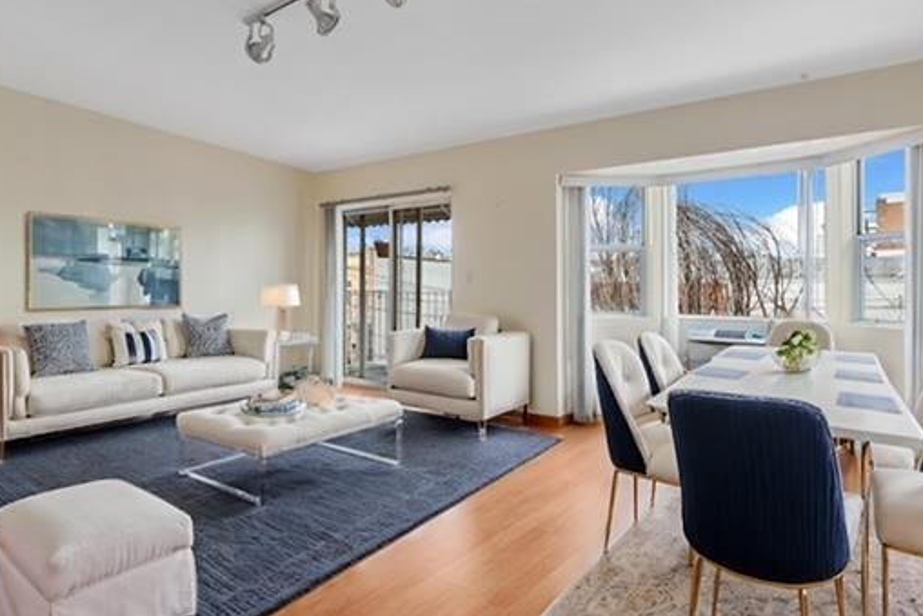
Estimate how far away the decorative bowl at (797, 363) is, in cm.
276.6
